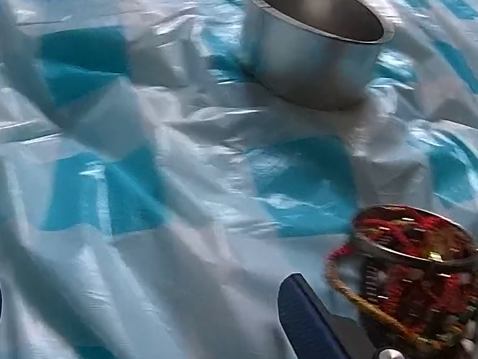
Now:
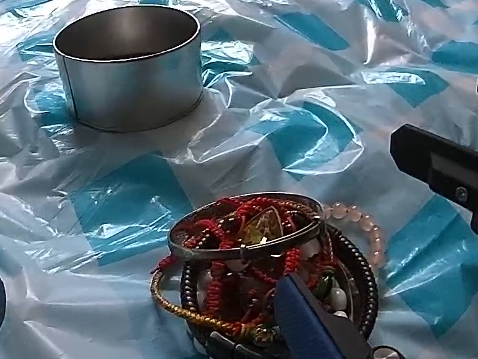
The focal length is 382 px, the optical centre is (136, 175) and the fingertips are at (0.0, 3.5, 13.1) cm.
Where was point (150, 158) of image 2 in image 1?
[329, 141]
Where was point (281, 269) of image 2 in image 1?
[441, 288]
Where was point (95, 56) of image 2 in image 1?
[297, 18]
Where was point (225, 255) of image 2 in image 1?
[409, 262]
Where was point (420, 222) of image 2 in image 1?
out of view
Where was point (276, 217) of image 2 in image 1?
[447, 240]
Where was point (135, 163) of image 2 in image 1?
[313, 141]
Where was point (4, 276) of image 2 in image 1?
[182, 225]
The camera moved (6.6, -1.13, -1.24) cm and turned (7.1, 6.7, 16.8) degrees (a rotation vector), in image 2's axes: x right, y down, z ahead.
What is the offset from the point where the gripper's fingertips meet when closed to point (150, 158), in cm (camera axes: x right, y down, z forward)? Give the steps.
Match in image 1: (329, 141)
Lens distortion: too large to triangulate
Depth by eye ≈ 20.6 cm
Right of the camera = (x − centre x) × depth / focal length = (150 − 136) × 20.6 / 382 = 0.8 cm
Down from the camera = (y − centre y) × depth / focal length = (158 − 175) × 20.6 / 382 = -0.9 cm
From the fingertips = (right, down, depth) − fingertips = (0.8, -0.9, 20.6) − (0.0, 3.5, 13.1) = (0.8, -4.4, 7.5) cm
Between the fingers? no
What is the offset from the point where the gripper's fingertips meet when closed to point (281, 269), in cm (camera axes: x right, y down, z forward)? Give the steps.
Match in image 1: (441, 288)
Lens distortion: too large to triangulate
Depth by eye ≈ 13.5 cm
Right of the camera ≈ 5.5 cm
Down from the camera ≈ 3.6 cm
From the fingertips = (right, down, depth) − fingertips = (5.5, 3.6, 13.5) − (0.0, 3.5, 13.1) = (5.5, 0.1, 0.4) cm
Between the fingers? no
